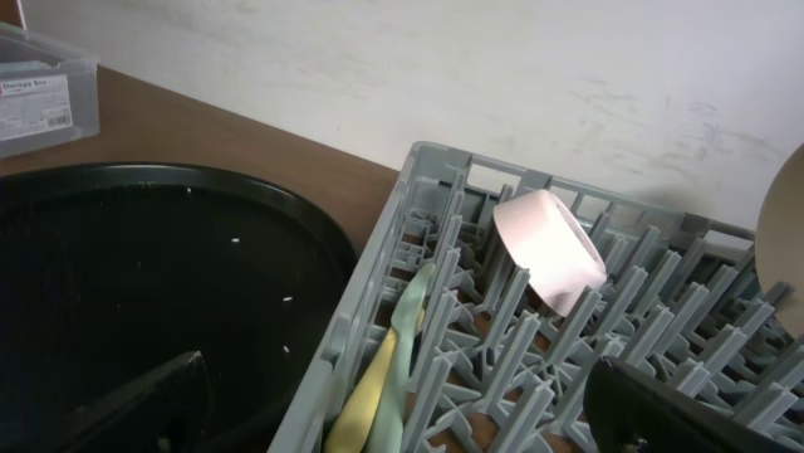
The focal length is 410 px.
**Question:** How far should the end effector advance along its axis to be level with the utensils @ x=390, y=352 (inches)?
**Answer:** 5.8in.

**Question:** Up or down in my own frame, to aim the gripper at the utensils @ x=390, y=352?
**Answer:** Down.

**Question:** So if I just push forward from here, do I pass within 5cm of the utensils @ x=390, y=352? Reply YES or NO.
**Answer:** NO.

